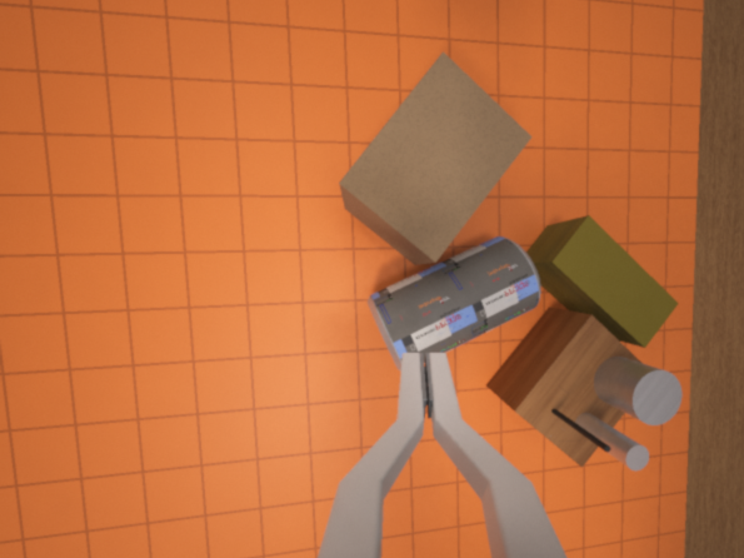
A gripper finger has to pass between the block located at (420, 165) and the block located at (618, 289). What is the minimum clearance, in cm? 7.7
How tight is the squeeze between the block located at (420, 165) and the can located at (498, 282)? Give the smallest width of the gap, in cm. 0.5
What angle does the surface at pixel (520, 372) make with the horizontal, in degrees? 90
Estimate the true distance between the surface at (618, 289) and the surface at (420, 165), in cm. 18.7
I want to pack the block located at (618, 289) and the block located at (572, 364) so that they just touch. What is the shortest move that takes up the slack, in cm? 1.0
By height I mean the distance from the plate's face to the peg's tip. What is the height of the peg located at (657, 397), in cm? 3.4
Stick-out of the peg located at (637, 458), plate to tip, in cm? 4.6
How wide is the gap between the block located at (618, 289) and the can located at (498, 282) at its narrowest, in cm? 2.0
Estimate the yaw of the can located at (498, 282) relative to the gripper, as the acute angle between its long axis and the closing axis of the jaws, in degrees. 24
